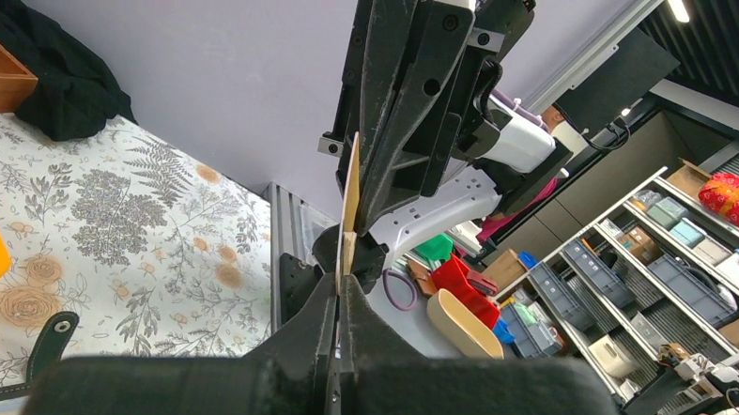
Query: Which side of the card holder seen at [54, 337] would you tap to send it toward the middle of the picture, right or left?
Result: Left.
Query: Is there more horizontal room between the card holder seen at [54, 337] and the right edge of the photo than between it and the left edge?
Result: Yes.
